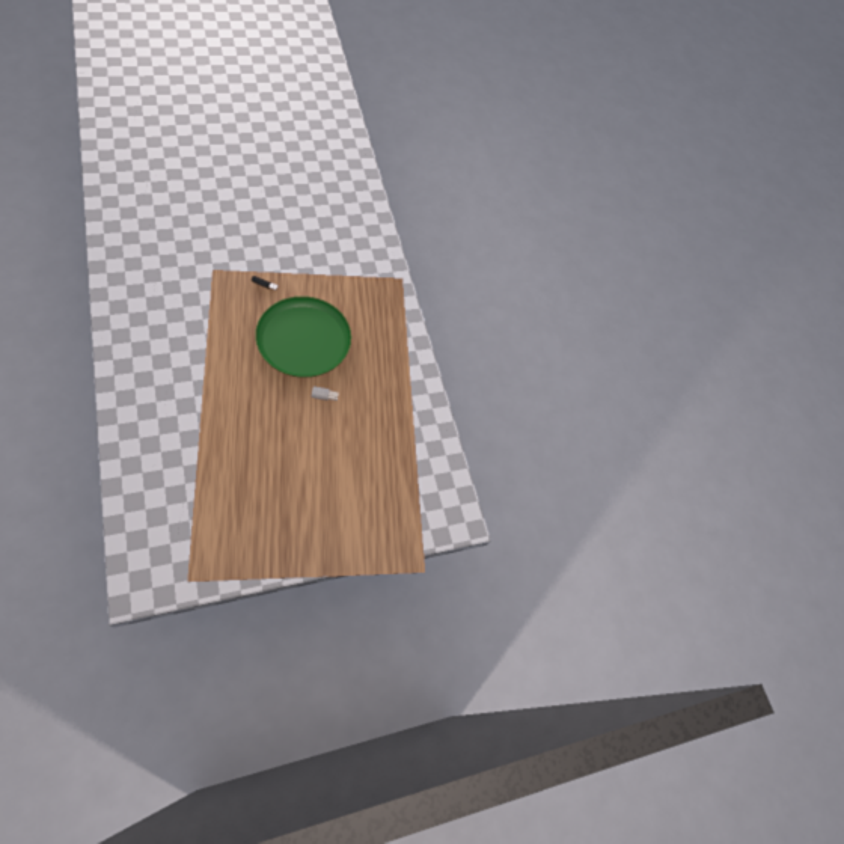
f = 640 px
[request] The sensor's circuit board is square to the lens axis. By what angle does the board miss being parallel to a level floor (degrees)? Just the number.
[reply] 27
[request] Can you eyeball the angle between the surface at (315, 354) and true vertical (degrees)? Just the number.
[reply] 90
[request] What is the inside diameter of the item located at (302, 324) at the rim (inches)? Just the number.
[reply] 5.9
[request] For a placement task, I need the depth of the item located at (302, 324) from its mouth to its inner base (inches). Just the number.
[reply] 0.6
